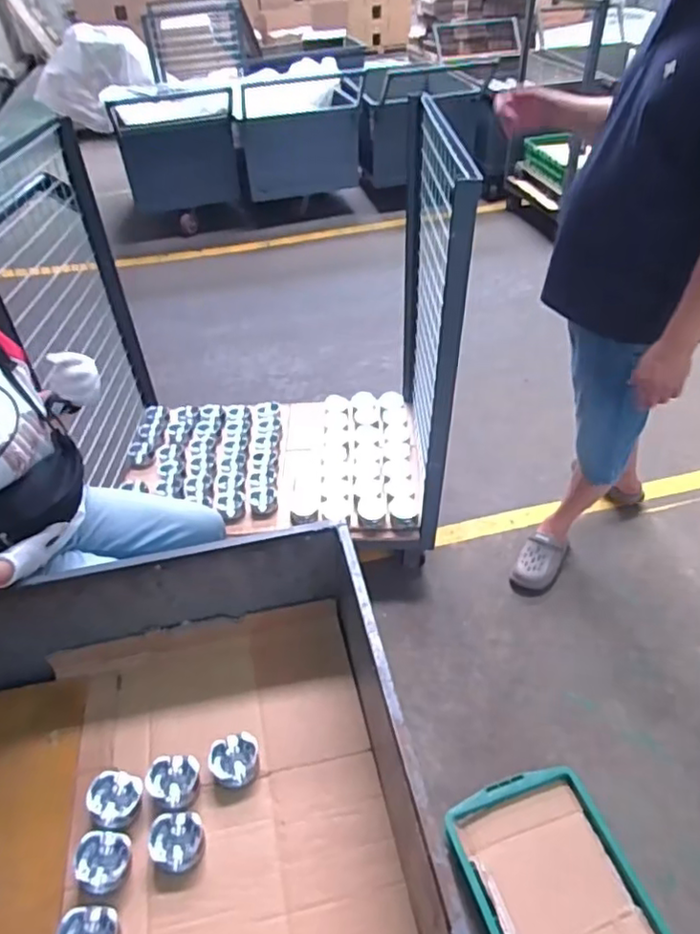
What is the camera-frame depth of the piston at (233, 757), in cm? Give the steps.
Edges: (234, 733), (234, 791)
Real span across the view ≈ 10.4 cm
Apparent span = 791 - 733 = 58 px
Focal length ≈ 610 px
Depth = focal length × real span / apparent span = 610 × 10.4 / 58 = 109.4 cm
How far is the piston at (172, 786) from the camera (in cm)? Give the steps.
Edges: (172, 755), (172, 811)
Real span across the view ≈ 10.3 cm
Apparent span = 811 - 755 = 56 px
Depth = focal length × real span / apparent span = 610 × 10.3 / 56 = 112.2 cm
